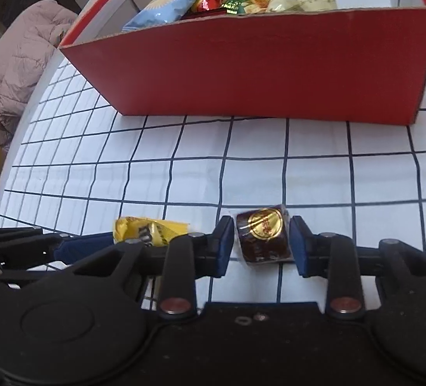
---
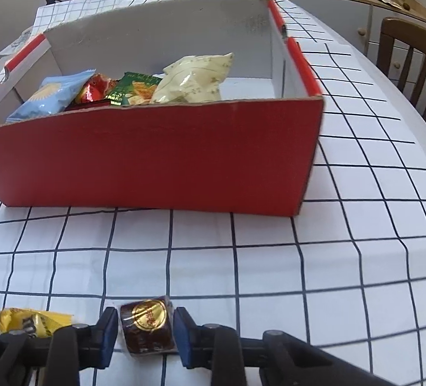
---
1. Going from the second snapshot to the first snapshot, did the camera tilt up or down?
Down
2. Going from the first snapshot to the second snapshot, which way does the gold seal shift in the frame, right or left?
Left
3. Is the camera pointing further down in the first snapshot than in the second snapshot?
Yes
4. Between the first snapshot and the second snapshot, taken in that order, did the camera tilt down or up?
Up
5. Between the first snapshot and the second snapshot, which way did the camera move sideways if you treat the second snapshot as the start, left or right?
Left
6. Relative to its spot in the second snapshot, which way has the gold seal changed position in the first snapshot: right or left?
Right
